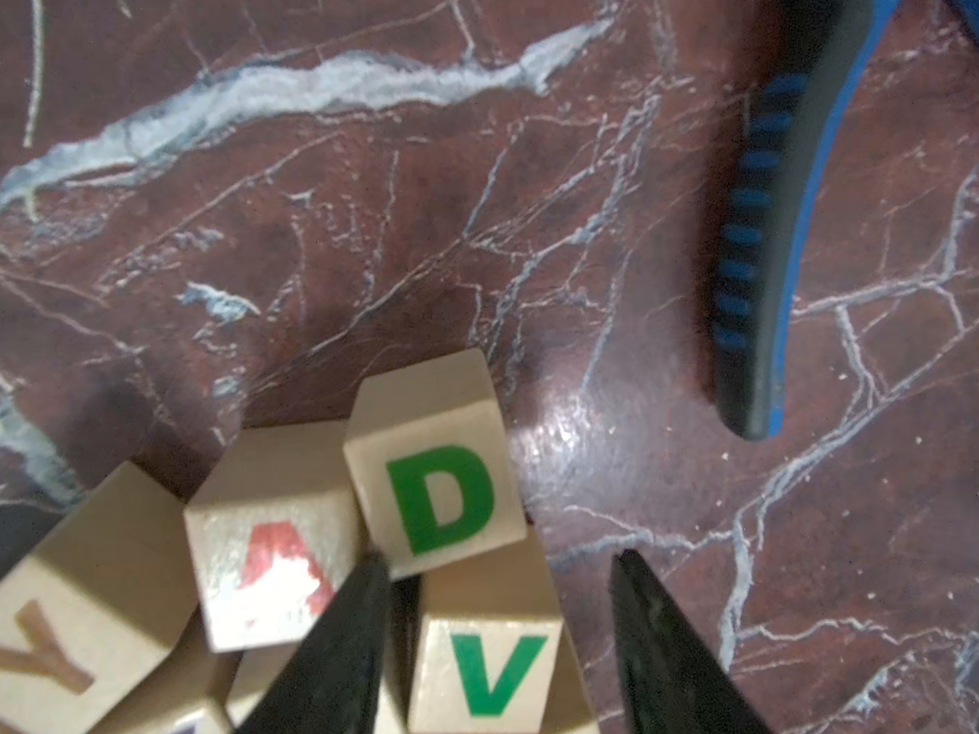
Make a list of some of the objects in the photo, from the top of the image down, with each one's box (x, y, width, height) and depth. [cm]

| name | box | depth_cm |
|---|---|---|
| wooden letter block | [344, 349, 182, 230] | 9.2 |
| wooden letter block | [185, 421, 179, 230] | 9.0 |

